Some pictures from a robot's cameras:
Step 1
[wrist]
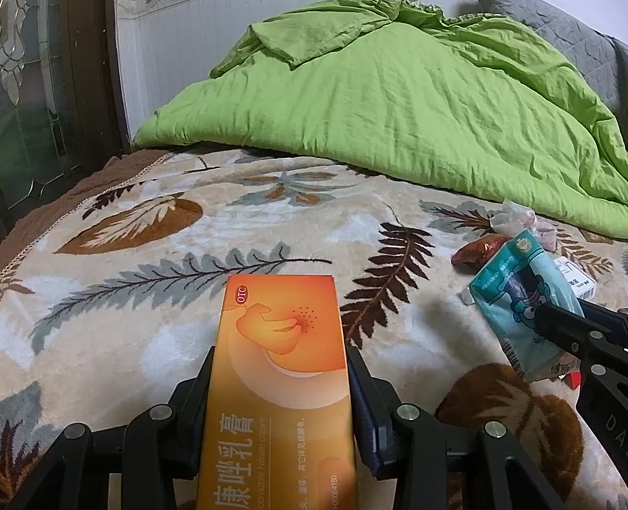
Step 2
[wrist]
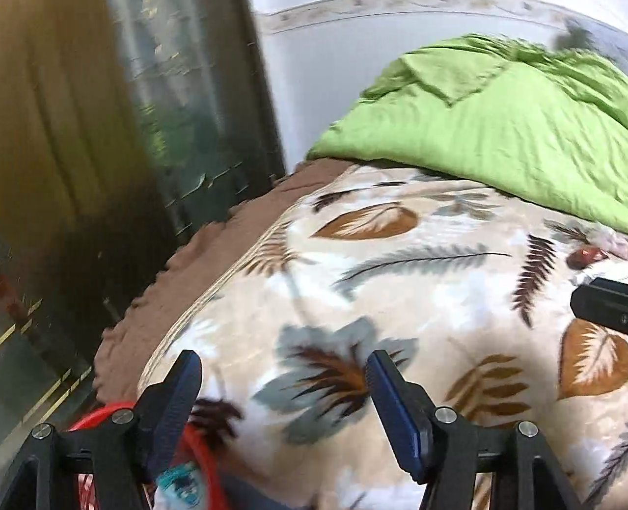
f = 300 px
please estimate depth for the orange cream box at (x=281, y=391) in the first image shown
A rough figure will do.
3 inches.

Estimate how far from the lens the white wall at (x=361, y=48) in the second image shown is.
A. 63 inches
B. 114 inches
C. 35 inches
C

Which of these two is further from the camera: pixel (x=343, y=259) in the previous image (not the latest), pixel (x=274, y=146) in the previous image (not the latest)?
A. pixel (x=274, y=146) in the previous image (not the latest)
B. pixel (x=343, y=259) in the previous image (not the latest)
A

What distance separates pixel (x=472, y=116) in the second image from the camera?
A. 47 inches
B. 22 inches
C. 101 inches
B

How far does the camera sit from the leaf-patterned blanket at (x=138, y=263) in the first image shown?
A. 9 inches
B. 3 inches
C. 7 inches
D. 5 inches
A

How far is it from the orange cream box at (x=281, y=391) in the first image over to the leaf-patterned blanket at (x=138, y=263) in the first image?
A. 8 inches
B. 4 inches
A

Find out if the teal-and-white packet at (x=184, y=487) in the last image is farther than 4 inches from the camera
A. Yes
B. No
A

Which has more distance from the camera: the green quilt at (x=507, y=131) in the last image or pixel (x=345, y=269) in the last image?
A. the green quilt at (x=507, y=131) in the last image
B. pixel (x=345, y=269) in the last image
A

